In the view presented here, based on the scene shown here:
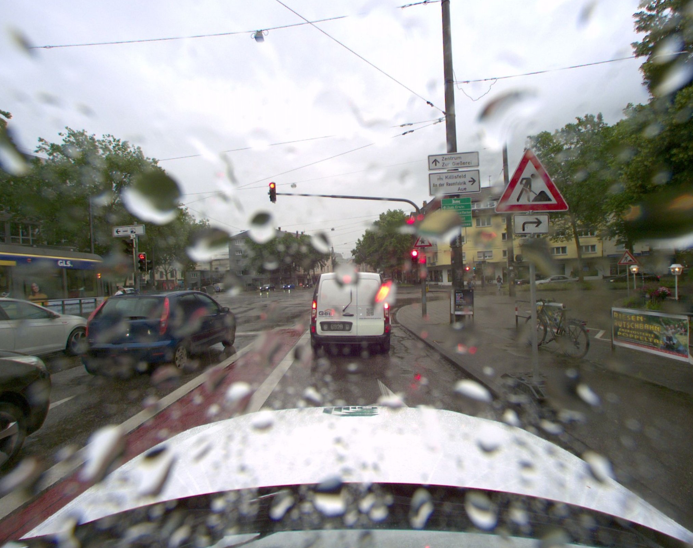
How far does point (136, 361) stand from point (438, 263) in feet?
30.9

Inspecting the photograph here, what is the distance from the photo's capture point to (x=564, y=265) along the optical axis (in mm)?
52181

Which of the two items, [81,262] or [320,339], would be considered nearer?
[320,339]

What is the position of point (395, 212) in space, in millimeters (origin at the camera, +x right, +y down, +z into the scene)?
(1795, -2191, 12200)

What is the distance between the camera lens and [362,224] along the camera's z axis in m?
7.04

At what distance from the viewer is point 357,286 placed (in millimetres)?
7005

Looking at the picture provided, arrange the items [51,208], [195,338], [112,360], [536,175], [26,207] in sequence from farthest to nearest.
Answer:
1. [26,207]
2. [51,208]
3. [195,338]
4. [112,360]
5. [536,175]

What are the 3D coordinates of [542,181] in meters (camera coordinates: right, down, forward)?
(2.26, -1.04, 3.84)

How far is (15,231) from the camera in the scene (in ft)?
146

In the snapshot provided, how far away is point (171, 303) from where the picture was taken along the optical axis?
19.0 feet

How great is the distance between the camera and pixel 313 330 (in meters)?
6.99

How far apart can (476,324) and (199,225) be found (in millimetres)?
72726

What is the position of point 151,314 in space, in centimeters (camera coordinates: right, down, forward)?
(-335, 69, 569)

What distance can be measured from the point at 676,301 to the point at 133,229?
2216 cm

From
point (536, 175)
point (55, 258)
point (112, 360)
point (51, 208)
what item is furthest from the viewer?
point (51, 208)

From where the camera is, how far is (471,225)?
11375mm

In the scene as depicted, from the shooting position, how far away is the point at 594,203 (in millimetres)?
34128

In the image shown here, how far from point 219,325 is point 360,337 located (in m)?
3.26

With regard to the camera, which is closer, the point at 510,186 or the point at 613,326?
the point at 510,186

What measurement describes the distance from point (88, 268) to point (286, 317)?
1338 centimetres

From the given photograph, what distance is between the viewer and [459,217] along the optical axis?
1146 centimetres

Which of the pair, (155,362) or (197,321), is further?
(197,321)

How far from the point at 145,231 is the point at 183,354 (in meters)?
11.3
